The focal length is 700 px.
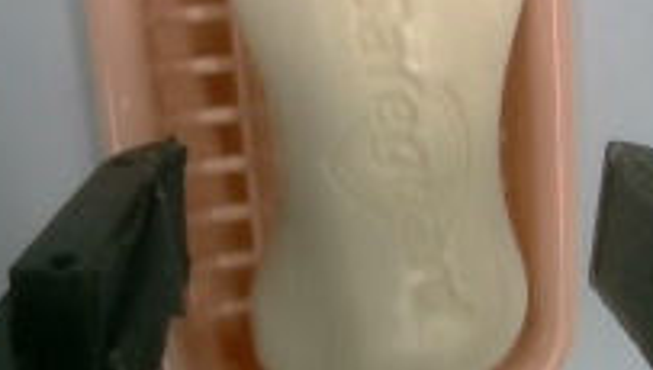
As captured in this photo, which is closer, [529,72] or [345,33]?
[345,33]

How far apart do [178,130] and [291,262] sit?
0.120 feet

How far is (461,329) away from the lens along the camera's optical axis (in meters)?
0.117

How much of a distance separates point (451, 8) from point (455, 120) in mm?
18

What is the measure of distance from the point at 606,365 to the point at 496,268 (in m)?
0.091

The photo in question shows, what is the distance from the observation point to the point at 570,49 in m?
0.152

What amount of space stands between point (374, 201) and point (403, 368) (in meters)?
0.029

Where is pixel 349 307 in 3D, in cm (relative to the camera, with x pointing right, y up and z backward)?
(0.4, -2.0, -11.6)

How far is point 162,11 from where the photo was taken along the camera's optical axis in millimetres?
130

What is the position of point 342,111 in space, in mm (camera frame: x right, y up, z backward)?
(3, 12, -108)

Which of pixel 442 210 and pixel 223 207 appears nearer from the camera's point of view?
pixel 442 210

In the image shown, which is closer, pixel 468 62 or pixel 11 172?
pixel 468 62

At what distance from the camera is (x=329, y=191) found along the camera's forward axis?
4.41 inches

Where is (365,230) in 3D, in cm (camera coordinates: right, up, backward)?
(0.6, -0.7, -11.2)

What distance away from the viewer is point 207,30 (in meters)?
0.134

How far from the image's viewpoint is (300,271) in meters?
0.118

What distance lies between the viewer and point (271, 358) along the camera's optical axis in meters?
0.125

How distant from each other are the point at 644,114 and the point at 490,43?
84mm

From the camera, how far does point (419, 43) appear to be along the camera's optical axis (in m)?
0.106

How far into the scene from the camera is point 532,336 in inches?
6.03

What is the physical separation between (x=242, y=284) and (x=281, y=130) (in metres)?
0.041
